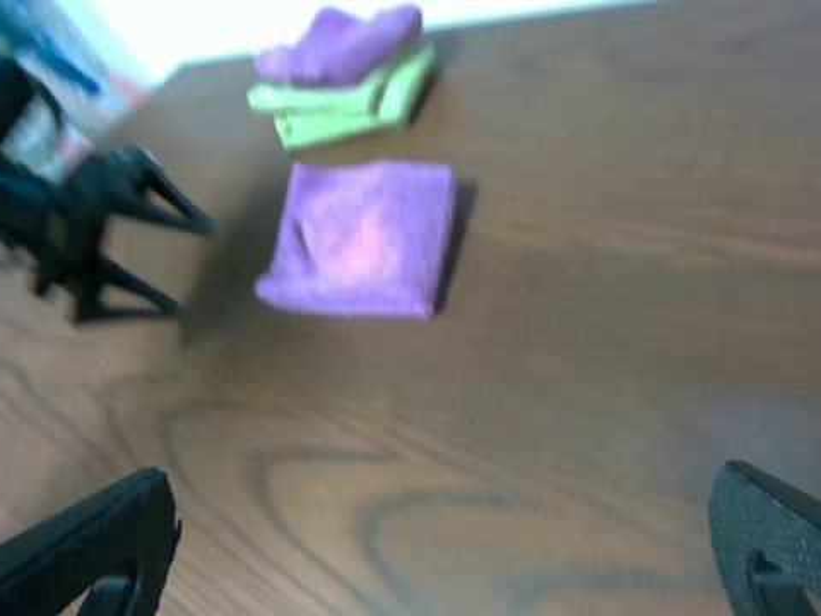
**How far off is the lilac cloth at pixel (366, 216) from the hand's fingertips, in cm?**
approximately 35.7 centimeters

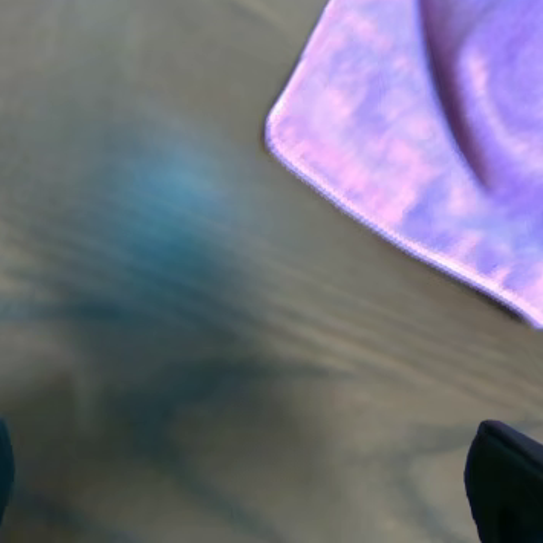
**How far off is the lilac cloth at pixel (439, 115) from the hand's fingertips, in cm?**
approximately 27.9 centimeters

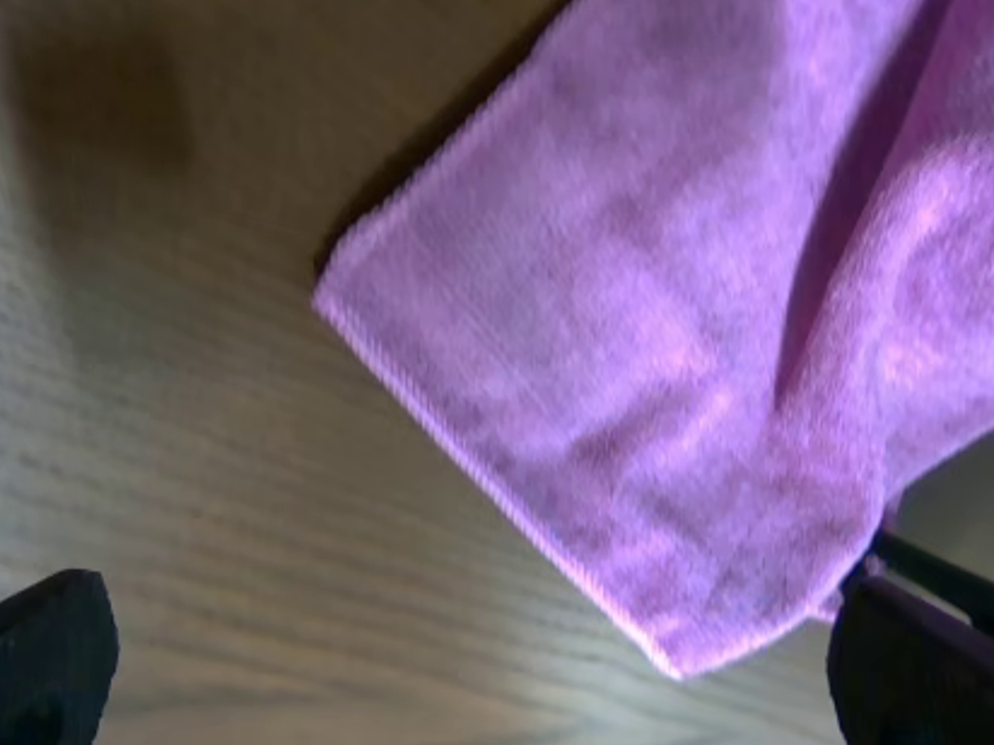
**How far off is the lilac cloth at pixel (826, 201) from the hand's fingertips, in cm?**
approximately 17.4 centimeters

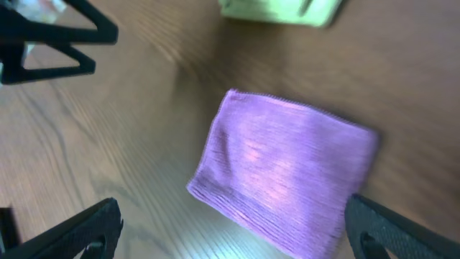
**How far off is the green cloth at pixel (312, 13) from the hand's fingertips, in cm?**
approximately 26.4 centimeters

